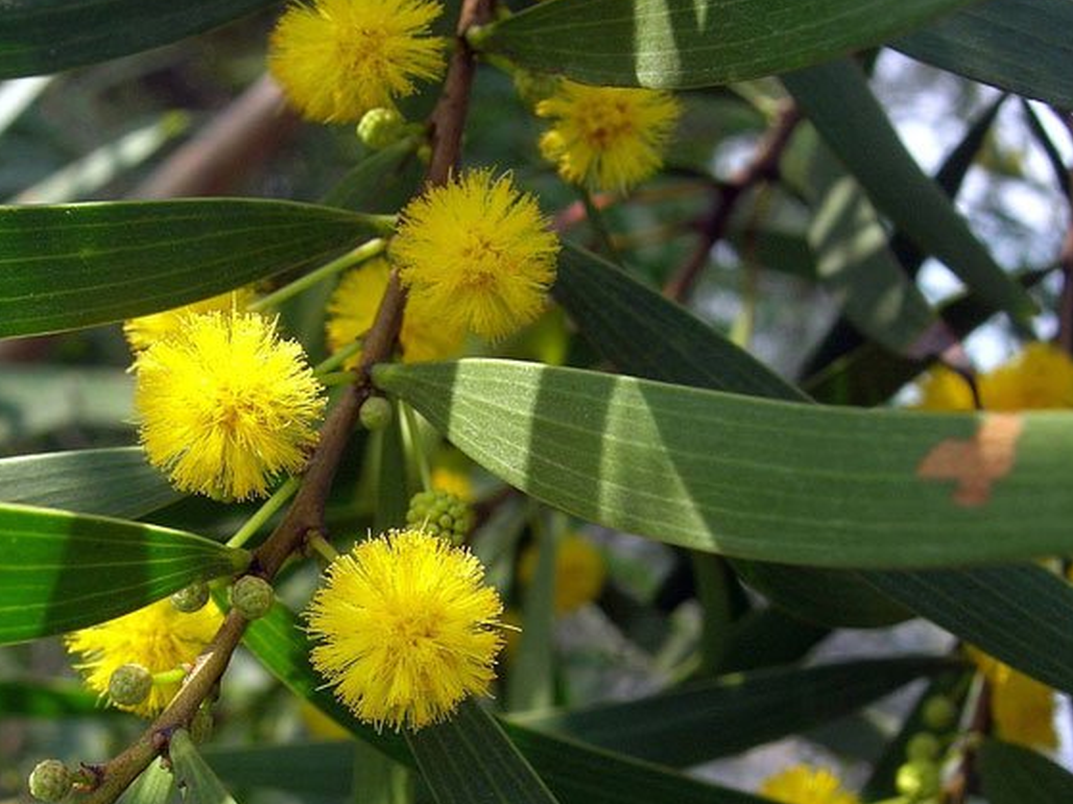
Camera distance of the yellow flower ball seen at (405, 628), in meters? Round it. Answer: 0.12 meters
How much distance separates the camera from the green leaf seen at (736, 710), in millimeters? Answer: 166 millimeters
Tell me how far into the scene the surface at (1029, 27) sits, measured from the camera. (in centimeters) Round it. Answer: 13 centimeters
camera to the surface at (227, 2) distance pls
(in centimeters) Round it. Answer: 15 centimeters
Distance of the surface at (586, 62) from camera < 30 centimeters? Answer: yes
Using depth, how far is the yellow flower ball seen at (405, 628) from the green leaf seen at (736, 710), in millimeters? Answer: 54 millimeters
